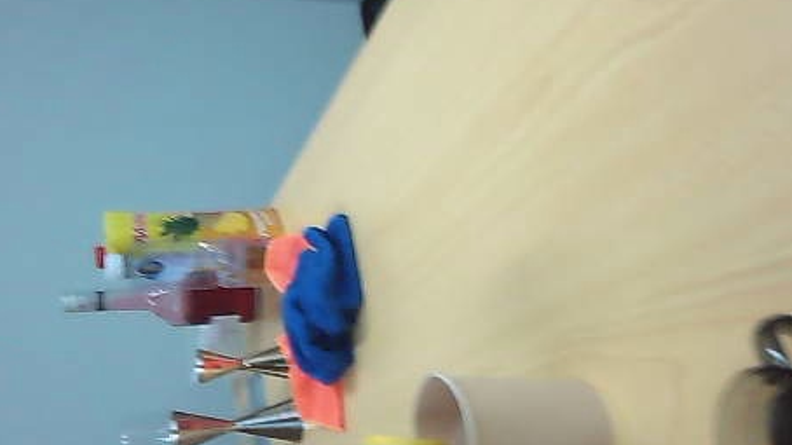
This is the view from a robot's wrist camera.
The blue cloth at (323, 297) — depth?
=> 78.8 centimeters
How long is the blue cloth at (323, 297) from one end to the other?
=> 15.9 centimeters
